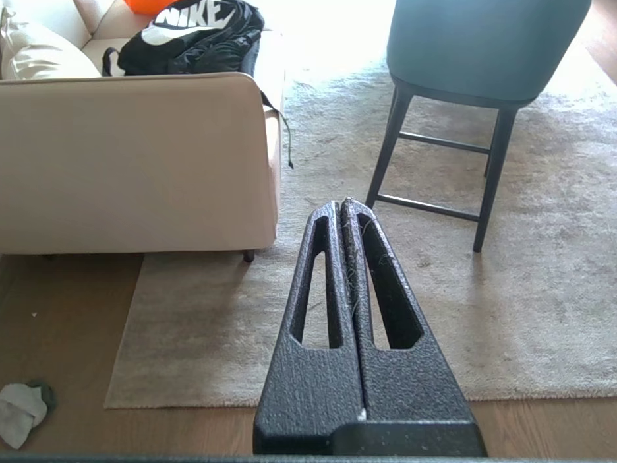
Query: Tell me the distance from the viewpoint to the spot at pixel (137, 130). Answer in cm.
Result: about 86.2 centimeters
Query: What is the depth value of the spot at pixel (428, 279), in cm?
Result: about 126.9 centimeters
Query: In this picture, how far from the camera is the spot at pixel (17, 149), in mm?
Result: about 892 millimeters
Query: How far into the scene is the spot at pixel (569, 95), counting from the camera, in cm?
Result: about 186.1 centimeters
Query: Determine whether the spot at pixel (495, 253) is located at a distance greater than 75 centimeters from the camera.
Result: yes
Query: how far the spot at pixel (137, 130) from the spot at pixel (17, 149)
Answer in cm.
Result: about 27.1 centimeters
